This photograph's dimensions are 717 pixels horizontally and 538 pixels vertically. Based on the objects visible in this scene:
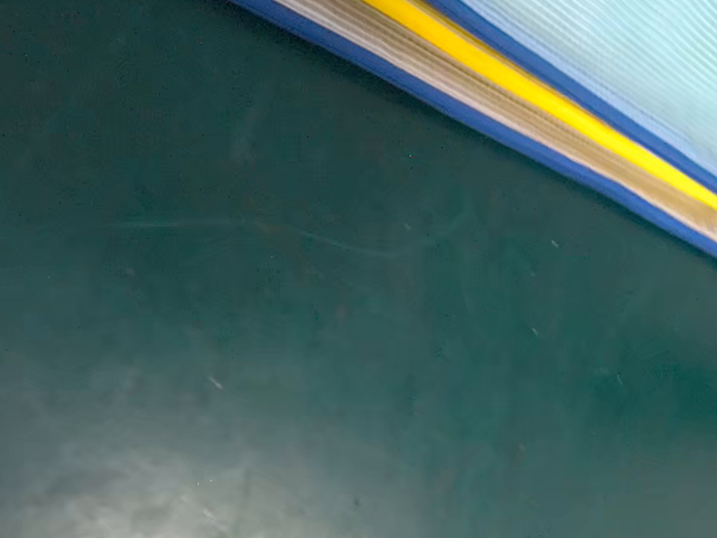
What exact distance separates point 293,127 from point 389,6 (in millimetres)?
43

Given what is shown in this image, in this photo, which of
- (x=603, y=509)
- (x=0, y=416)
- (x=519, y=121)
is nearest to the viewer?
(x=0, y=416)

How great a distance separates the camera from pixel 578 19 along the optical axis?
18.1 cm

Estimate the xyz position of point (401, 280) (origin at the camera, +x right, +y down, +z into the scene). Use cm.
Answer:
(1.5, 0.4, 18.1)

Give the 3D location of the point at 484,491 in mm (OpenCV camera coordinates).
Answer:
(49, 80, 199)

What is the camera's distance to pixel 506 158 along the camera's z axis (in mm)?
186

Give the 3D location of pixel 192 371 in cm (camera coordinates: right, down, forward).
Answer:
(-4.5, 2.8, 16.7)

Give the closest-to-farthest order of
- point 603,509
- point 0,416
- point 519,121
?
1. point 0,416
2. point 519,121
3. point 603,509

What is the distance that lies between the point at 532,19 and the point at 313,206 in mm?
93

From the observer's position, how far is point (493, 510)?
0.20 meters

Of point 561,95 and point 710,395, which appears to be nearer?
point 561,95

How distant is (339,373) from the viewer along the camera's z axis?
0.588 ft

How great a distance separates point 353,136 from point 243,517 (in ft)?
0.38

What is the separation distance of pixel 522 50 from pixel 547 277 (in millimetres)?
76

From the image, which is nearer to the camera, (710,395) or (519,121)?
(519,121)

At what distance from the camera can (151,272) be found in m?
0.16

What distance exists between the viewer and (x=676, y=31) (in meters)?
0.19

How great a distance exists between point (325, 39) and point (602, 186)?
10.6cm

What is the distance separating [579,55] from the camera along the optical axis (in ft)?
0.60

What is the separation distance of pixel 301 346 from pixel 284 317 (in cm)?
1.0

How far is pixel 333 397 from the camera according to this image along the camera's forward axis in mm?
179

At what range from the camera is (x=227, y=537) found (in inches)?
6.89
